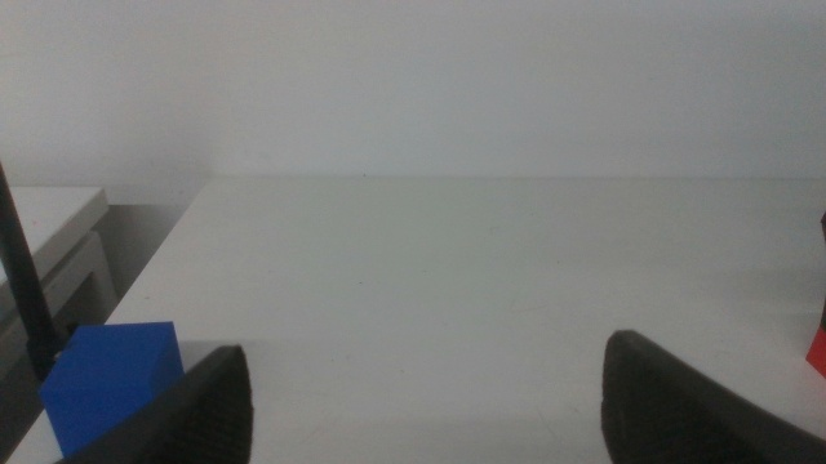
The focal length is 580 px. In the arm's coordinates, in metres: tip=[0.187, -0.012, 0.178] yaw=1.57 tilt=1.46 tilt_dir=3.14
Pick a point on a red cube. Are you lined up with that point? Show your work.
Red cube: pixel (818, 351)
Going straight down, the gripper lands: below the picture
Error right in the picture ≈ 0.260 m
Error up in the picture ≈ 0.204 m
Picture right, in the arm's axes = (cos(yaw), sin(yaw)) = (cos(1.57), sin(1.57)) = (0.001, 1.000)
Picture up, in the arm's axes = (-sin(yaw), cos(yaw)) = (-1.000, 0.001)
Move = error right × picture right + error up × picture up = 0.260 × (0.001, 1.000) + 0.204 × (-1.000, 0.001) = (-0.204, 0.260) m
New position = tip + move = (0.187, -0.012) + (-0.204, 0.260) = (-0.017, 0.248) m
Distance to move = √((-0.204)² + 0.260²) = 0.330 m
Lined up (within 0.02 m)? 0.330 ≥ 0.02, so no
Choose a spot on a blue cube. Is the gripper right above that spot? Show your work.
Blue cube: pixel (112, 379)
Going straight down, the gripper lands: below the picture
Error right in the picture ≈ -0.150 m
Error up in the picture ≈ 0.136 m
Picture right, in the arm's axes = (cos(yaw), sin(yaw)) = (cos(1.57), sin(1.57)) = (0.001, 1.000)
Picture up, in the arm's axes = (-sin(yaw), cos(yaw)) = (-1.000, 0.001)
Move = error right × picture right + error up × picture up = -0.150 × (0.001, 1.000) + 0.136 × (-1.000, 0.001) = (-0.136, -0.150) m
New position = tip + move = (0.187, -0.012) + (-0.136, -0.150) = (0.051, -0.162) m
Distance to move = √((-0.136)² + (-0.150)²) = 0.202 m
Lined up (within 0.02 m)? 0.202 ≥ 0.02, so no
